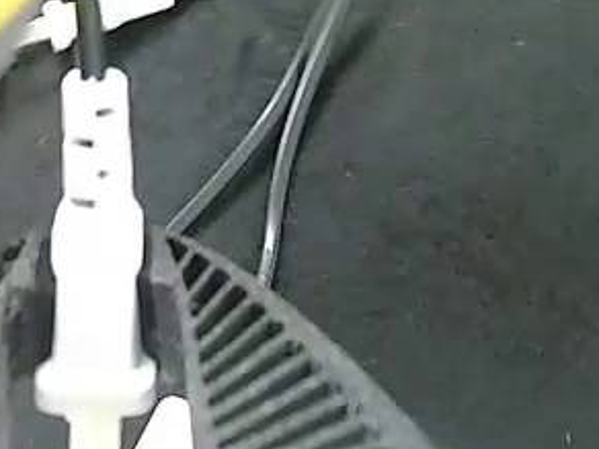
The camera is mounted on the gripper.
* **the white plug at (93, 144) → the black counter at (577, 165) length (centimetres):** 18.9
* **point (35, 314) → point (585, 316) length (centimetres):** 17.8
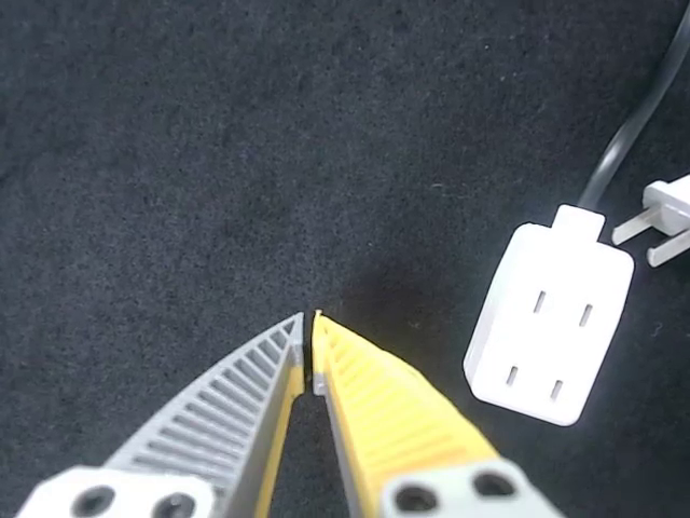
* **the socket at (550, 325) → point (94, 437) length (centimetres):** 13.9
* **point (580, 441) → point (390, 439) length (centimetres):** 9.4
